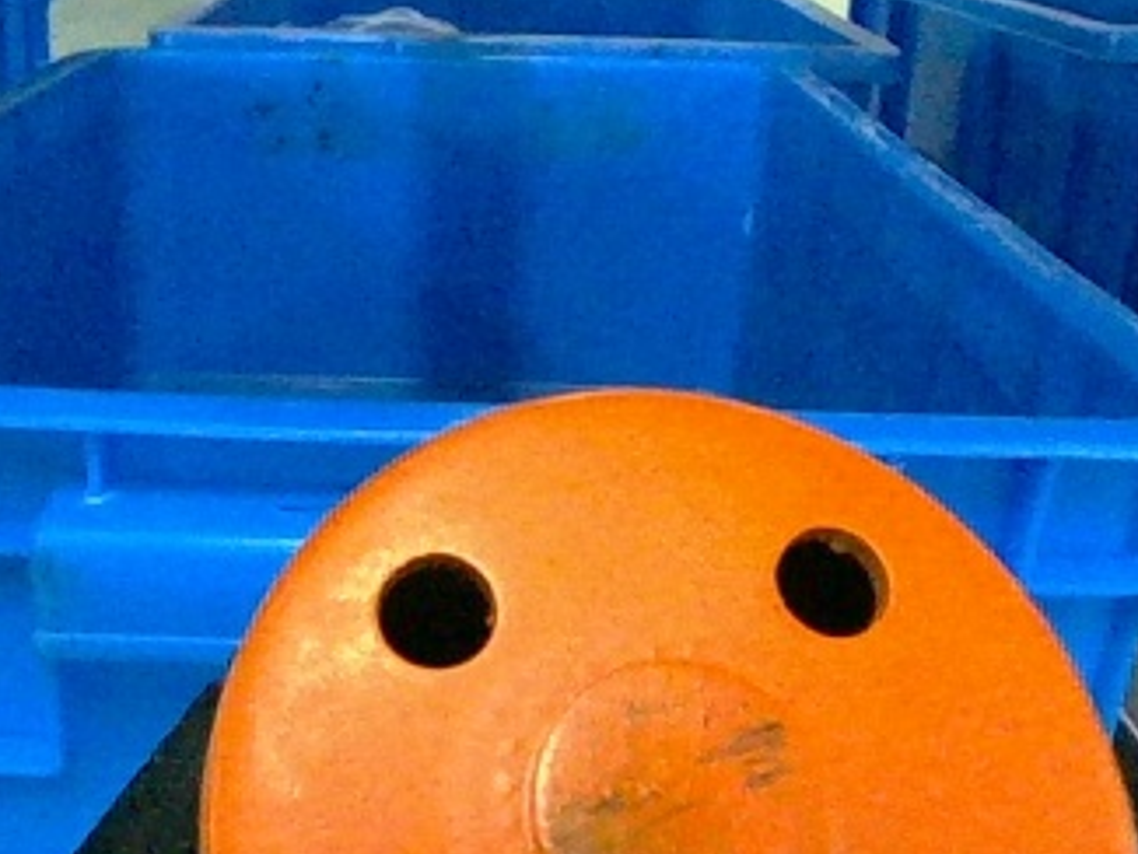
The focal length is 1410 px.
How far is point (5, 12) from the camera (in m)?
0.954
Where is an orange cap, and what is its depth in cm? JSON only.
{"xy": [663, 831], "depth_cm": 6.2}
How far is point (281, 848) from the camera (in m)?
0.065
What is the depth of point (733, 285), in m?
0.644
